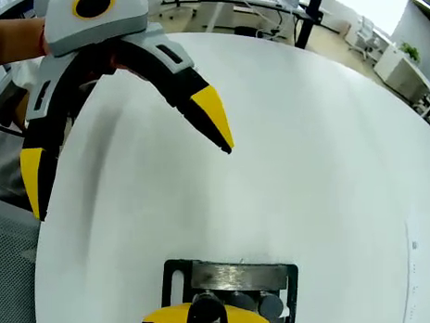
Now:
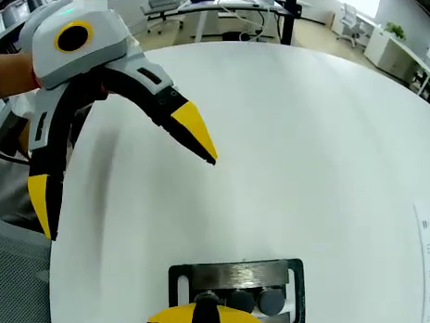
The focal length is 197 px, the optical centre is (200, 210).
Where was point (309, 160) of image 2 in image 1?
[314, 166]
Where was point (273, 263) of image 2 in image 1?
[274, 267]
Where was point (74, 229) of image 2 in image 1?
[64, 211]
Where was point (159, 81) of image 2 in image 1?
[180, 60]
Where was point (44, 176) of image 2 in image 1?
[39, 150]
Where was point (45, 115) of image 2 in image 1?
[48, 84]
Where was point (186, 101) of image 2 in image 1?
[207, 85]
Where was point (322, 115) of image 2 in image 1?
[330, 124]
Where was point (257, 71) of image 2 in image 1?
[271, 69]
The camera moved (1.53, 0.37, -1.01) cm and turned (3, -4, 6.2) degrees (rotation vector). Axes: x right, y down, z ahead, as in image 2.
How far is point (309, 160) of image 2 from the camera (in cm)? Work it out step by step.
In image 1: (314, 166)
Lens distortion: too large to triangulate
Estimated depth ≈ 22.7 cm
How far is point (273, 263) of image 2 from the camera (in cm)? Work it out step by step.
In image 1: (274, 267)
Lens distortion: too large to triangulate
Estimated depth ≈ 15.1 cm
